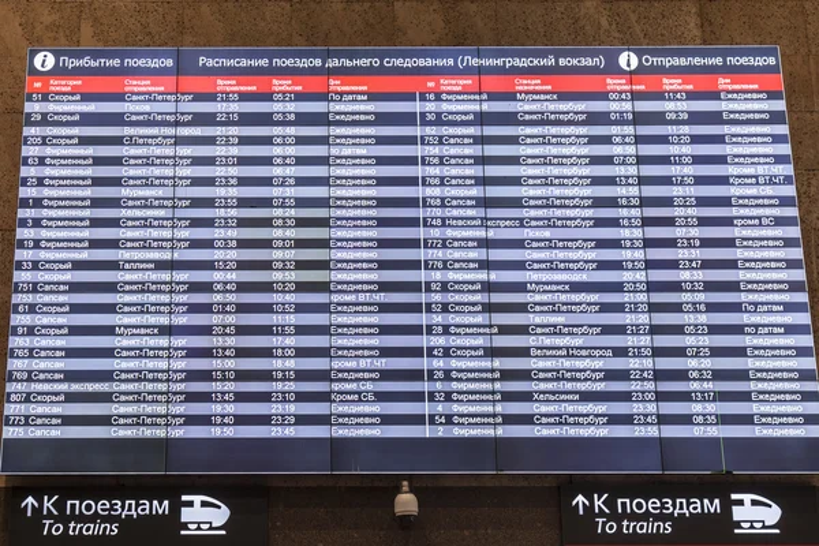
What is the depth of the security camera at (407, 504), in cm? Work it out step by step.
Edges: (405, 480), (405, 529)
Real size ≈ 30.1 cm
Size in pixels = 529 - 480 = 49 px
Focal length ≈ 1080 px
Distance from the camera = focal length × real size / size in pixels = 1080 × 30.1 / 49 = 663.4 cm
